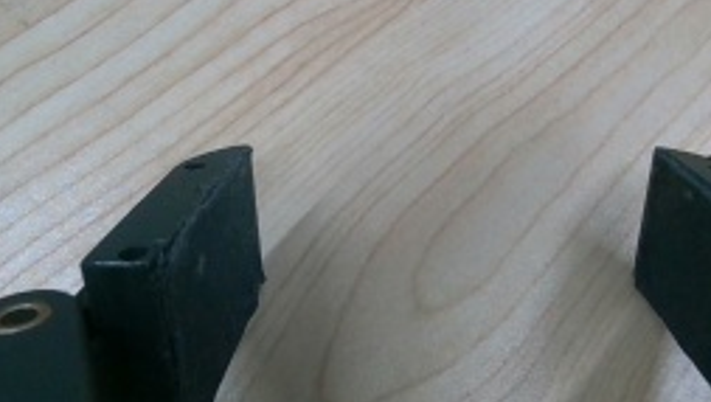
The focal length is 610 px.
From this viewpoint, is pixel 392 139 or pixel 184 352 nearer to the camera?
pixel 184 352

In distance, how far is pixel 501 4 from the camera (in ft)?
0.428

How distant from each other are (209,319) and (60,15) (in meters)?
0.091

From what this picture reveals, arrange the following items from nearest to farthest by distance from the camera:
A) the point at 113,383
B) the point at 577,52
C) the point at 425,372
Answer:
the point at 113,383 < the point at 425,372 < the point at 577,52

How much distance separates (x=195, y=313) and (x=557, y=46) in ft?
0.299

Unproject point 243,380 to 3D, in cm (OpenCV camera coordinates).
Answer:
(-1.8, 2.9, 9.9)

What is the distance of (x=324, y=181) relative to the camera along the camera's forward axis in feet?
0.375

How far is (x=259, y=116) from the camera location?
0.122 metres

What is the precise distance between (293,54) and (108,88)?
0.037 metres

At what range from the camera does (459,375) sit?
0.097m

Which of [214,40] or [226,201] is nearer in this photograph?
[226,201]

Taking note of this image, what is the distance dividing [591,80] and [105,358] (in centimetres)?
10.0

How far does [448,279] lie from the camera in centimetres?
10.4

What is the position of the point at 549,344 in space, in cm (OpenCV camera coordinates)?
(3.2, 2.4, 9.8)

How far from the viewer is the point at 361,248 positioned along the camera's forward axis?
10.8cm

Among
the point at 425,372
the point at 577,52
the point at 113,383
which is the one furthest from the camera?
the point at 577,52

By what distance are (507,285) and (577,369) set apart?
0.058 ft

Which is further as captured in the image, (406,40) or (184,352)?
(406,40)

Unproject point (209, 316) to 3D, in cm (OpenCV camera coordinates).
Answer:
(-1.8, 1.5, 7.8)

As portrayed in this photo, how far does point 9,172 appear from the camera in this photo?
0.392 ft

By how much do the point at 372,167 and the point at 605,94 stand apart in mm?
49

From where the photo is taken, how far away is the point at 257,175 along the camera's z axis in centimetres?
11.6

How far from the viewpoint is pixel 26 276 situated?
110 millimetres
